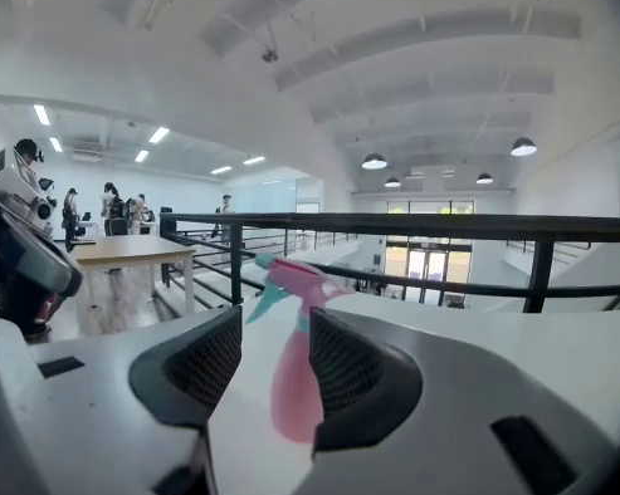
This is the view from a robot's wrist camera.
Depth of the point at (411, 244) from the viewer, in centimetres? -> 780
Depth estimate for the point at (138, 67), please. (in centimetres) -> 116
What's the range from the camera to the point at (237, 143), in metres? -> 2.87
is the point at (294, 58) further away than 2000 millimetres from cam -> yes
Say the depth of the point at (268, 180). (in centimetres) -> 631
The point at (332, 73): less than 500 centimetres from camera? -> yes
